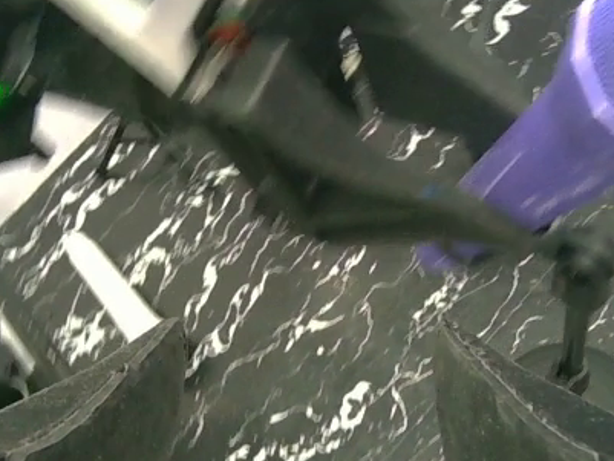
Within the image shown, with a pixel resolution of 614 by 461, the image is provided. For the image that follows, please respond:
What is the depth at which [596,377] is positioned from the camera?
1.551 feet

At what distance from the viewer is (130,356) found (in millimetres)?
114

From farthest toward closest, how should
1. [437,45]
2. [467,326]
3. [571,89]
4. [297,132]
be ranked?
[467,326] → [437,45] → [297,132] → [571,89]

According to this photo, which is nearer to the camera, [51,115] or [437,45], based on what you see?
[437,45]

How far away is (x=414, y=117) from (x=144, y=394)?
162mm

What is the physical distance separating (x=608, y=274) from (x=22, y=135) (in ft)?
0.766

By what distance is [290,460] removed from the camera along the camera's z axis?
53.0 centimetres

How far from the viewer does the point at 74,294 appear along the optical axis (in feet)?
2.326

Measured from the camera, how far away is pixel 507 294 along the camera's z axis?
533 mm

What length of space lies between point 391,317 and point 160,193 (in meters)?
0.336

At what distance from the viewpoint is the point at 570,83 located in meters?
0.134

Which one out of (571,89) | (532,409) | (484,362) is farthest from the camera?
(571,89)

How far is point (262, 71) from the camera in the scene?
153 millimetres

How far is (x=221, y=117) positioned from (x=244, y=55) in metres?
0.017

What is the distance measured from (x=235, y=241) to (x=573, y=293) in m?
0.466

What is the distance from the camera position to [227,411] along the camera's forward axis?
1.881ft

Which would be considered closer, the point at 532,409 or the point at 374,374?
the point at 532,409

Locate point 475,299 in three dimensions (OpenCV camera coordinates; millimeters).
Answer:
(152, 62, 540)

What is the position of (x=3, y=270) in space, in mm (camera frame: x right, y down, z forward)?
(-390, 51, 770)

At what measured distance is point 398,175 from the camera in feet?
0.616

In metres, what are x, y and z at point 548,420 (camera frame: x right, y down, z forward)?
(0.034, 0.027, 0.082)
